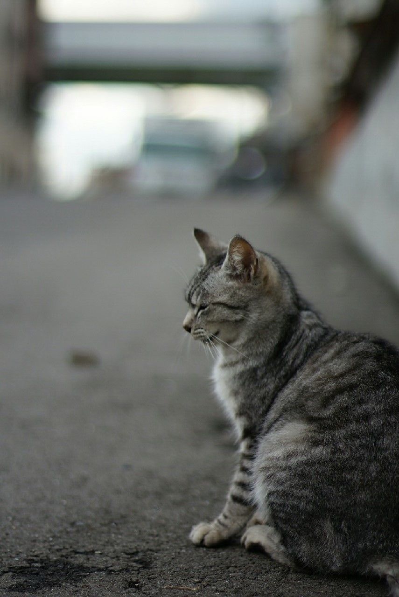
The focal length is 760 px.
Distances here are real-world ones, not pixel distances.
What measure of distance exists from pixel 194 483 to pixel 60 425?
1.21 metres

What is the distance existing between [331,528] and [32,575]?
1181 mm

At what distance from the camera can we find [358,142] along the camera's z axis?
11102 mm

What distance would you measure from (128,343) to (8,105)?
37.0 metres

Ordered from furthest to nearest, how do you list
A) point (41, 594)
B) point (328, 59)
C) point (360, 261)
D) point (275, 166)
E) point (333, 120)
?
1. point (275, 166)
2. point (328, 59)
3. point (333, 120)
4. point (360, 261)
5. point (41, 594)

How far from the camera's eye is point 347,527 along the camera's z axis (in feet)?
9.46

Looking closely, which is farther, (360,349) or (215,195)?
(215,195)

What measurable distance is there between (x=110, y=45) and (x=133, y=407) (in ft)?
100

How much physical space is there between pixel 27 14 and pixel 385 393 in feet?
137

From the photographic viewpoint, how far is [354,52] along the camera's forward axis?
44.9ft

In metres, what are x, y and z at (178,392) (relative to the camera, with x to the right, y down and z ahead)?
(-0.16, 0.72, 5.80)

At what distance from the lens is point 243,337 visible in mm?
3617

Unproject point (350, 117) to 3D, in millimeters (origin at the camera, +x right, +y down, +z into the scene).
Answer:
(2726, -3271, 13680)

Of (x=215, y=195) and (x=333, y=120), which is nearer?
(x=333, y=120)

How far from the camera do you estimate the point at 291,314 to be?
3.69 m

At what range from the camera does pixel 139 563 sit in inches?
123

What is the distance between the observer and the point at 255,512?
3.41m

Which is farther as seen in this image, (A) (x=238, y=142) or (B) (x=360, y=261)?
(A) (x=238, y=142)

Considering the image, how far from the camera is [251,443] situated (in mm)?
3432

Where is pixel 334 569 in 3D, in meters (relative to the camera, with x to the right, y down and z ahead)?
(0.53, 1.06, 2.97)

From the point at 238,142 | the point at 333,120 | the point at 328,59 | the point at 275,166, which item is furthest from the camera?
the point at 238,142

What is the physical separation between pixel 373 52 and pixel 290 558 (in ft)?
25.9

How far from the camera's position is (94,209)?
16.2 metres
